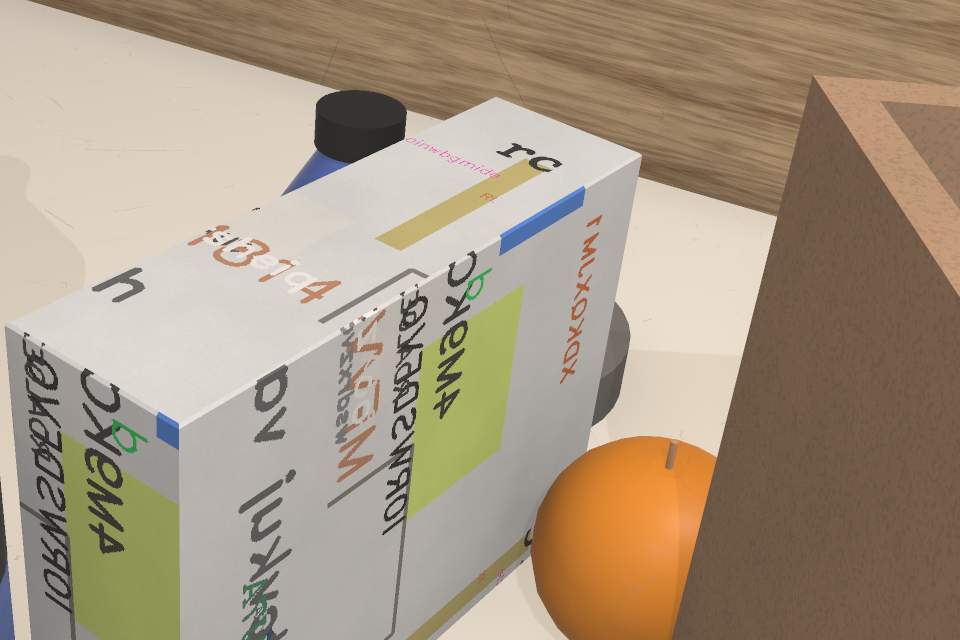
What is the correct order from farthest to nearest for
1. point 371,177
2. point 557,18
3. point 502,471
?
point 557,18, point 502,471, point 371,177

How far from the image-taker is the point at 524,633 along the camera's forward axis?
0.47 m

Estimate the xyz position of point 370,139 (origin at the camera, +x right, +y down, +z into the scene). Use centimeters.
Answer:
(-3.5, -5.8, 45.6)

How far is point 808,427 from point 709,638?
0.303ft

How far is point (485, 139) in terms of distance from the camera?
1.447 feet

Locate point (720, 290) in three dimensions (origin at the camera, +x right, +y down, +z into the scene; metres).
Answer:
(0.116, -0.014, 0.680)

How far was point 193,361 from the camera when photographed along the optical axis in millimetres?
324

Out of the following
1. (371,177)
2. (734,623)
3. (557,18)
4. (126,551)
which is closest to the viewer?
(126,551)

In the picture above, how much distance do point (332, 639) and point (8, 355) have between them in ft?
0.42

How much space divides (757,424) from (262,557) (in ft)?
0.42

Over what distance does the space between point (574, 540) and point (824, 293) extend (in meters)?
0.15

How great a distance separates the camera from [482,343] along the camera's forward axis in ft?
1.33

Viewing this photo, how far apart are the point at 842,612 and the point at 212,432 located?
0.14 meters

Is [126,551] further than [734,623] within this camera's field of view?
No

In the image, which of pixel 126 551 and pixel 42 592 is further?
pixel 42 592

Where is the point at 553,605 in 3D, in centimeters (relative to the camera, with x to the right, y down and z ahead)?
(2.3, 9.0, 44.4)

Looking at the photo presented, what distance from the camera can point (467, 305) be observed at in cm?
38.9

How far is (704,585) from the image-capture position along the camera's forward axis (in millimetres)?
390

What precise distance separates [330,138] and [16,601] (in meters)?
0.18

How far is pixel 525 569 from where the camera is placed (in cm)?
49.9

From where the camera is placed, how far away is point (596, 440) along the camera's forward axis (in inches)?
22.33

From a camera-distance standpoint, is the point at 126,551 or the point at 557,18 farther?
the point at 557,18

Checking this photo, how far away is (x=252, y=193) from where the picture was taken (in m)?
0.71
